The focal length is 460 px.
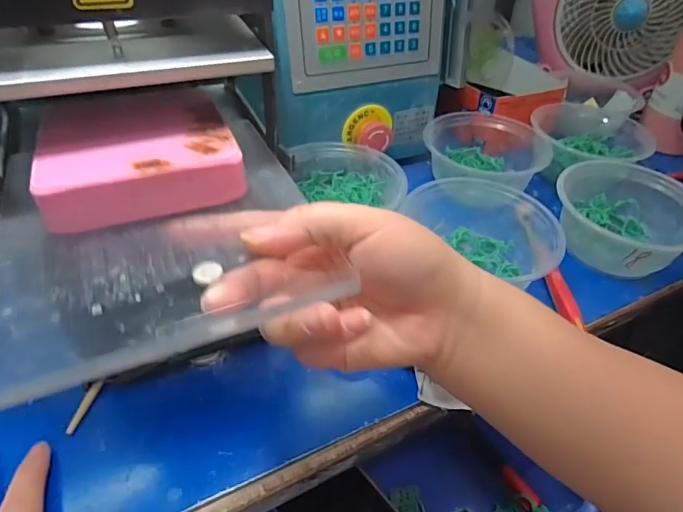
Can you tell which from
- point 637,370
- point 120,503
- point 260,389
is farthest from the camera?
point 260,389

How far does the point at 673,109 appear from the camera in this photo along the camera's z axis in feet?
1.811

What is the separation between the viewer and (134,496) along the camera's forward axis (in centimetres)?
28.3

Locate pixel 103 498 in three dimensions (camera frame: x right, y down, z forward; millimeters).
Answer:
(-141, 145, 281)

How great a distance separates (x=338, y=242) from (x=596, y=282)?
32.5 cm

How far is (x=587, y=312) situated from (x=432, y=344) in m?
0.262

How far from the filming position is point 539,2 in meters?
0.625

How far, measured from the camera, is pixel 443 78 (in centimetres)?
50.6

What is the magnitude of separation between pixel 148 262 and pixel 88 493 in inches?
6.94

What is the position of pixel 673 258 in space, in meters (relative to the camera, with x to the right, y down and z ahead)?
(0.311, 0.002, 0.408)

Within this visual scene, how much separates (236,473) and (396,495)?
0.182m

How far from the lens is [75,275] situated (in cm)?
19.2

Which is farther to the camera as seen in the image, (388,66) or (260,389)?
(388,66)

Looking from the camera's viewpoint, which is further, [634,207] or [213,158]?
[634,207]

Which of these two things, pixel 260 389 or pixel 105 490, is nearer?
pixel 105 490

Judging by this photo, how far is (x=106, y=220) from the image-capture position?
21.1 cm

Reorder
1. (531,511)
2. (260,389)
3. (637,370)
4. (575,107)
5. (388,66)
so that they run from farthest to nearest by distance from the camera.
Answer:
(575,107)
(388,66)
(531,511)
(260,389)
(637,370)

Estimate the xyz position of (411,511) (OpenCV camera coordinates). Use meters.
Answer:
(0.063, 0.226, 0.399)

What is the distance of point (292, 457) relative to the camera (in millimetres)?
299

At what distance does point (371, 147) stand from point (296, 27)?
0.134 meters

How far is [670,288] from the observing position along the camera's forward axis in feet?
1.377

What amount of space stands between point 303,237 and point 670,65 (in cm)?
60.7

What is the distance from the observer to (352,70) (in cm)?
43.9
